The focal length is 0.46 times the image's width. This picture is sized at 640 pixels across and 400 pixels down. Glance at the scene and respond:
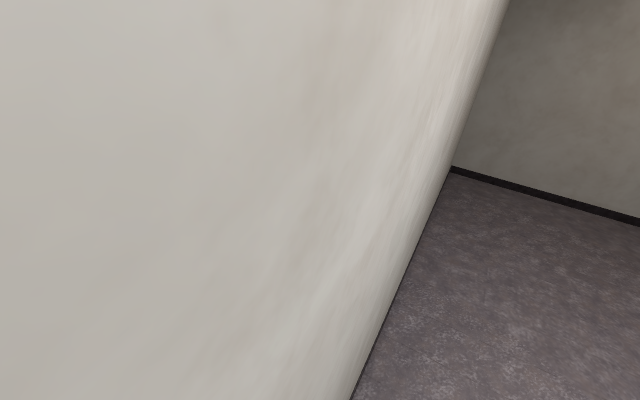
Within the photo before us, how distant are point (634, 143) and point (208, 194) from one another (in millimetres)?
4361

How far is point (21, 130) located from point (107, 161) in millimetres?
21

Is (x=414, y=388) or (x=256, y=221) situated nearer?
(x=256, y=221)

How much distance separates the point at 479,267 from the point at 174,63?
9.393 feet

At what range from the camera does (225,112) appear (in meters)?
0.126

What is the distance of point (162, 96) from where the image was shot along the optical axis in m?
0.099

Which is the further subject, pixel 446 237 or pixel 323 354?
pixel 446 237

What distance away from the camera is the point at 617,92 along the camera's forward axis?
116.11 inches

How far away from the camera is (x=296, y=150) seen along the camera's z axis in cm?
18.9

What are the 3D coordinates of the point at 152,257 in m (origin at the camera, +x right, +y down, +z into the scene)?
(-0.064, 0.022, 0.117)

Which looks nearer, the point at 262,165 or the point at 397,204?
the point at 262,165

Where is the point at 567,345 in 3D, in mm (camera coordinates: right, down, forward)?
(1611, 947, 1987)

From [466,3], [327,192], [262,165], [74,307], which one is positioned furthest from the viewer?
[466,3]

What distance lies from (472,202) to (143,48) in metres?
3.783

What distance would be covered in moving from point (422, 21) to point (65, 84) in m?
0.372

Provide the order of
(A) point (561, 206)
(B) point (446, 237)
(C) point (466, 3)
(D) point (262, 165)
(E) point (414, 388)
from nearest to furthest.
(D) point (262, 165) → (C) point (466, 3) → (E) point (414, 388) → (B) point (446, 237) → (A) point (561, 206)

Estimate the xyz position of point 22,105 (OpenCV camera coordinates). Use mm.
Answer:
(-68, -21, 69)

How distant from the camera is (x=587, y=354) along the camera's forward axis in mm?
1946

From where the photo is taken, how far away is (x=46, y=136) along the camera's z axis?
7.5cm

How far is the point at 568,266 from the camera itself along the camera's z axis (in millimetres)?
2657

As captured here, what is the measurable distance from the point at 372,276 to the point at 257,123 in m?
0.627

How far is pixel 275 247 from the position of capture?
0.685ft

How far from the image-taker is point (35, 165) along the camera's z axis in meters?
0.075
